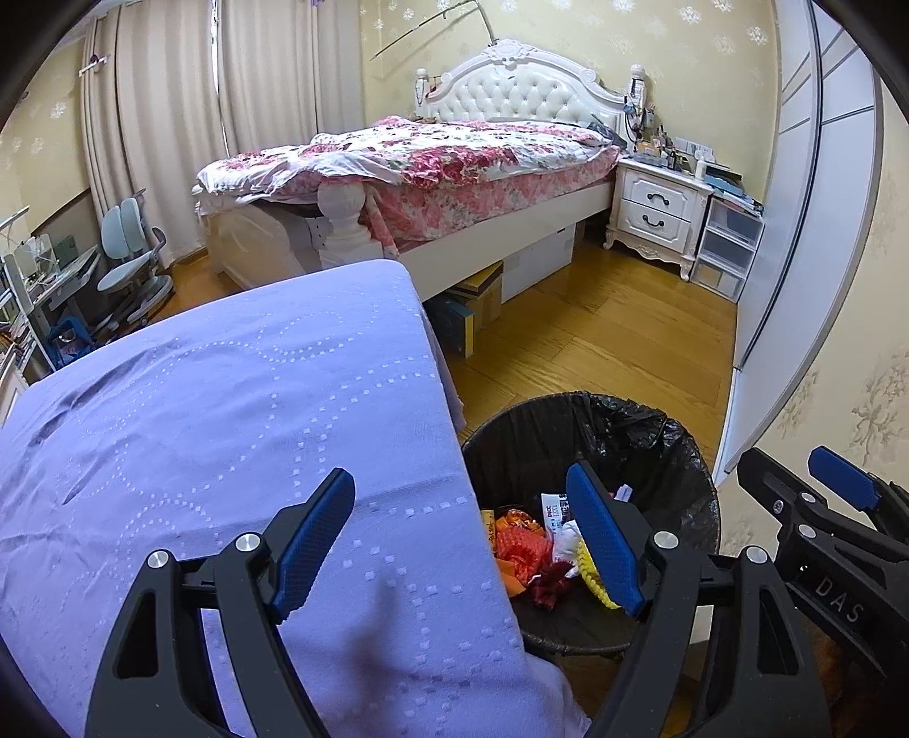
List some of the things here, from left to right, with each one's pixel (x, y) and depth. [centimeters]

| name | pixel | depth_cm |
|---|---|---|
| white bed | [256, 244] | 103.0 |
| floral bedspread | [395, 151] | 70.5 |
| floral bedspread | [403, 218] | 69.6 |
| black trash can | [526, 451] | 36.6 |
| red plastic wrapper | [528, 550] | 29.4 |
| white storage box | [529, 266] | 132.8 |
| red plastic wrapper | [545, 590] | 26.8 |
| yellow mesh foam | [587, 570] | 25.7 |
| white nightstand | [658, 213] | 143.7 |
| white storage box | [731, 235] | 126.5 |

